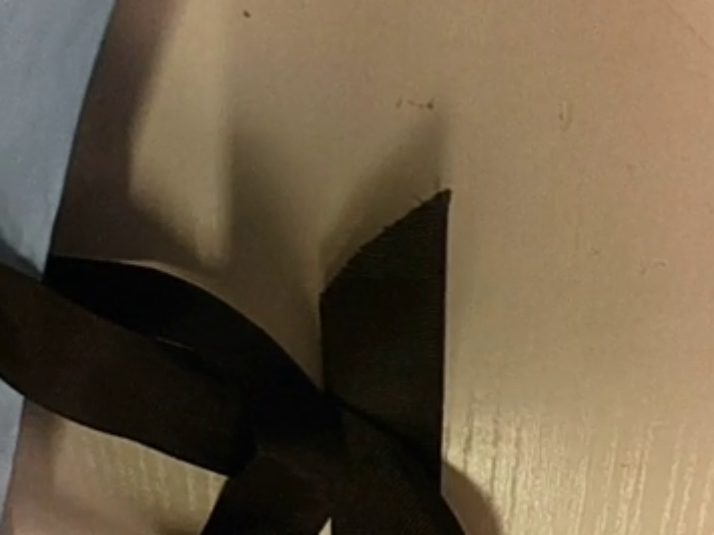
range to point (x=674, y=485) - 14 cm
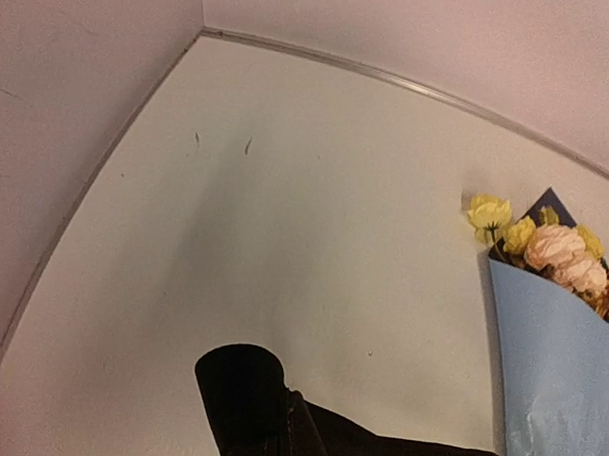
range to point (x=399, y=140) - 44 cm
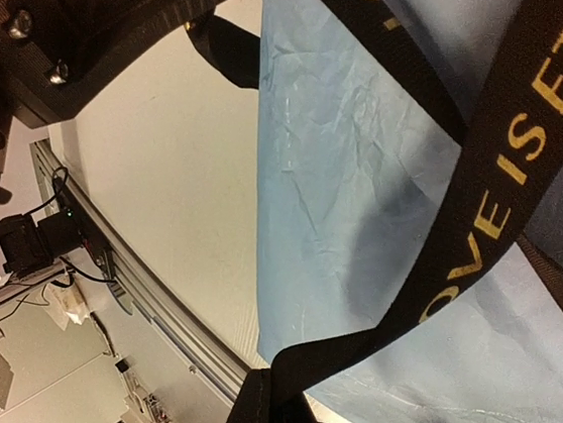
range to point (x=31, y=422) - 127 cm
